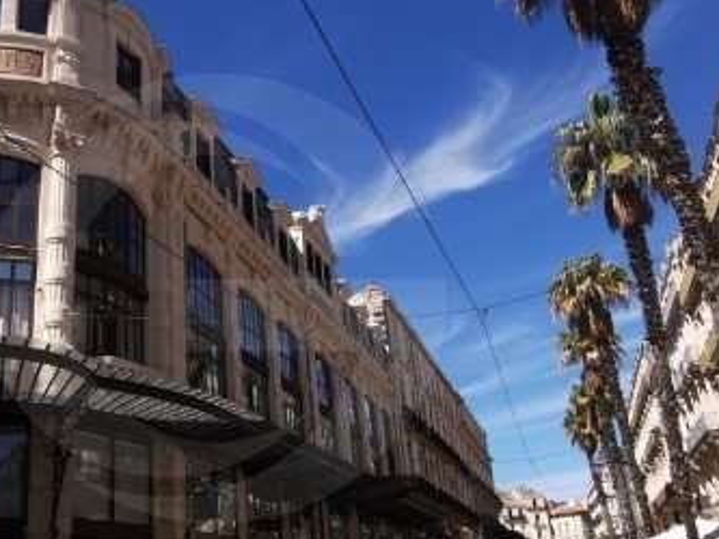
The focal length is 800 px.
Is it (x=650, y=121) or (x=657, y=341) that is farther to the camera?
(x=657, y=341)

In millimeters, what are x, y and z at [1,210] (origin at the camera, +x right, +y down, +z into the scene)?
(-9539, -1581, 19896)

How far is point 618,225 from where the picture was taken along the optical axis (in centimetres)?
2829

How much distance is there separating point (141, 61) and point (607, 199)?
16.2m

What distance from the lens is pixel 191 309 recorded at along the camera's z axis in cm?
2531

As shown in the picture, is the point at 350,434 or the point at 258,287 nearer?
the point at 258,287

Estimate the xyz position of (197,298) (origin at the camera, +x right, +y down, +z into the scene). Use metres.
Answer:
(-5.55, 0.99, 26.19)

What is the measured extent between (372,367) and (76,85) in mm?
30550

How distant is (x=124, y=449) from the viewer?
805 inches

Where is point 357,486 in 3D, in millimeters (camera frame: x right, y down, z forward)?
(-319, 9018, 33255)

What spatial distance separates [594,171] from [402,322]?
31.6 metres

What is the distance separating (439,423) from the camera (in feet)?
227

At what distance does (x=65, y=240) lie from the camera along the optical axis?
1986 centimetres

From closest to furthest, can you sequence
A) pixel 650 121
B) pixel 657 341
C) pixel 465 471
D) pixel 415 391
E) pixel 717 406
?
pixel 650 121 → pixel 657 341 → pixel 717 406 → pixel 415 391 → pixel 465 471

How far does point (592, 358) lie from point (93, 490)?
28.9 metres

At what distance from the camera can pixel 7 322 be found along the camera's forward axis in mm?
18825

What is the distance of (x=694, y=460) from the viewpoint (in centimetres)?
4276

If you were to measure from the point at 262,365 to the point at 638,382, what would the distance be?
50202 mm

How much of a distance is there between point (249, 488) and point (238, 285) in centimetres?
759

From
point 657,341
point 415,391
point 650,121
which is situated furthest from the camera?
point 415,391

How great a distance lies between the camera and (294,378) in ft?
113

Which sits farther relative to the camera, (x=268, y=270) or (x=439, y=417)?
(x=439, y=417)

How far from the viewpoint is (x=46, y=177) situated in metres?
20.5
